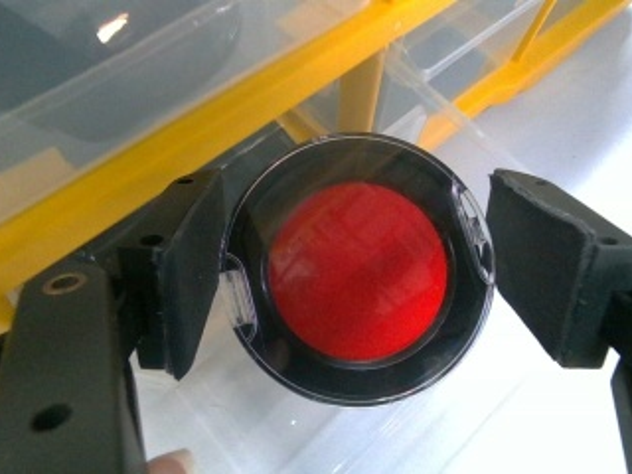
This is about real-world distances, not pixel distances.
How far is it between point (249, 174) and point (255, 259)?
0.465 ft

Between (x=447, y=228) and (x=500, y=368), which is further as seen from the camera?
(x=500, y=368)

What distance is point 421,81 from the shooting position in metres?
0.127

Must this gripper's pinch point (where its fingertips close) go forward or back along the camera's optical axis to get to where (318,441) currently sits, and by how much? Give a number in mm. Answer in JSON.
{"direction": "forward", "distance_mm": 76}

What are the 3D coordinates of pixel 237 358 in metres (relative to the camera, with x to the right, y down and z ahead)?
(-0.036, 0.056, 0.197)

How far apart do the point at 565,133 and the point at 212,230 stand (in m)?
0.241

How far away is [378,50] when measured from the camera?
12.8 centimetres

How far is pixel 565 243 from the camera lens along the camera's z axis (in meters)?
0.076

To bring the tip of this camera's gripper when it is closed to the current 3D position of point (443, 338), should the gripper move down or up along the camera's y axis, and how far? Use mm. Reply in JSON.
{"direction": "down", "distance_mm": 25}

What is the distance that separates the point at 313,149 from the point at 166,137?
3.4 centimetres

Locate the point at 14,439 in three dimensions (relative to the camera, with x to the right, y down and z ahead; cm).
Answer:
(-3.1, 2.1, 4.4)

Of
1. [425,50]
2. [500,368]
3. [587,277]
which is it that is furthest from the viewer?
[500,368]

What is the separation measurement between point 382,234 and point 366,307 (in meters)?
0.015

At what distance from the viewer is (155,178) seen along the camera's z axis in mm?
100

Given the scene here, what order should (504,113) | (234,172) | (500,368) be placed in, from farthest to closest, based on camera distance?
(504,113)
(234,172)
(500,368)

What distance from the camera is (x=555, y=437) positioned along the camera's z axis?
0.607 feet

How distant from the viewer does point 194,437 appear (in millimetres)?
184

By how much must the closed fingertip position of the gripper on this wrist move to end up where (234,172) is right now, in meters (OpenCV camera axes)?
(-0.050, -0.028, 0.115)

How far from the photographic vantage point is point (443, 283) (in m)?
0.086

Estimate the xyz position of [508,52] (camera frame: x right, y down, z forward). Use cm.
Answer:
(10.3, -9.8, 22.4)

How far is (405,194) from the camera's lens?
3.52 inches

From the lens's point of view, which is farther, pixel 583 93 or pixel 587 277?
pixel 583 93

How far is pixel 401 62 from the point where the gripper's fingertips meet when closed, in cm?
5.6

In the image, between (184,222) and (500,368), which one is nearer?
(184,222)

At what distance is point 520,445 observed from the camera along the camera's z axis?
7.22 inches
